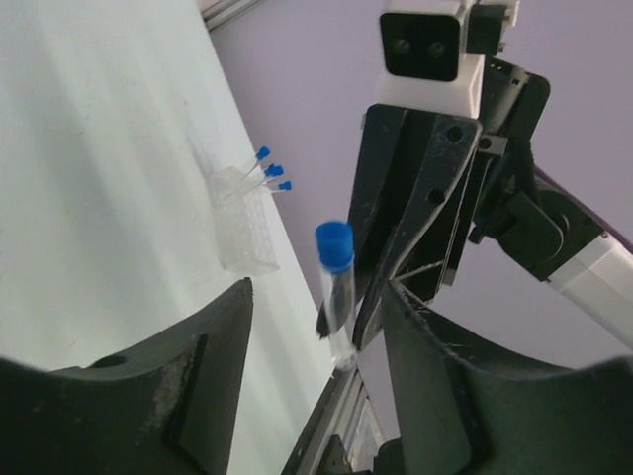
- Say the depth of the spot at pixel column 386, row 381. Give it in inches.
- about 30.6 inches
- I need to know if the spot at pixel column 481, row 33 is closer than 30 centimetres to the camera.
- yes
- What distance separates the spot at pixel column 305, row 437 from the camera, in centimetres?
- about 51.4 centimetres
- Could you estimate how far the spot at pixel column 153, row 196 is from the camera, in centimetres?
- about 39.6 centimetres
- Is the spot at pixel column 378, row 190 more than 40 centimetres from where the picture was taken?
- no
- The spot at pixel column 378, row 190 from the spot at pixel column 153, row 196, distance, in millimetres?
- about 282 millimetres
